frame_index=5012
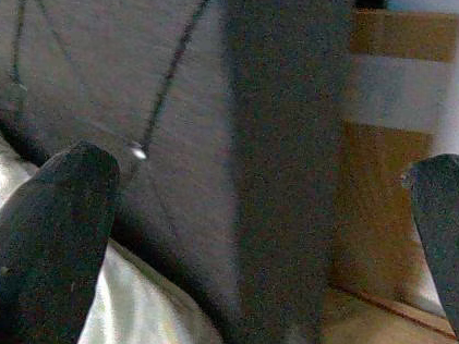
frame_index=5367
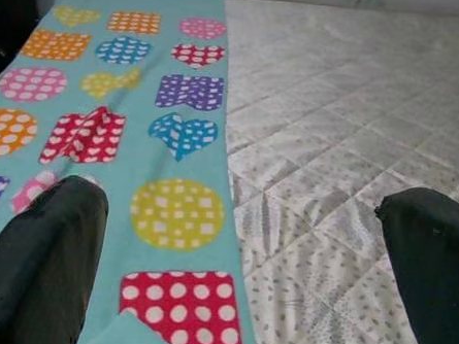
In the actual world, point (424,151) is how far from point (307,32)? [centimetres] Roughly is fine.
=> ~56 cm
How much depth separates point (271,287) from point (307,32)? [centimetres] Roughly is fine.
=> ~67 cm
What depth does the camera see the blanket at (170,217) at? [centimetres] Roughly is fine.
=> ~58 cm
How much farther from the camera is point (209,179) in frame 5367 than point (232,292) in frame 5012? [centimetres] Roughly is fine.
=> 18 cm
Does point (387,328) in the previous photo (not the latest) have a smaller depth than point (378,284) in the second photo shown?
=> no
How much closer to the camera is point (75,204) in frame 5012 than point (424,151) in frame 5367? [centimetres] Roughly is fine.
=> 70 cm
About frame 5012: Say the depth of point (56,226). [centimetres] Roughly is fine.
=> ~7 cm
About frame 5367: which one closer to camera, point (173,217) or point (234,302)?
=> point (234,302)
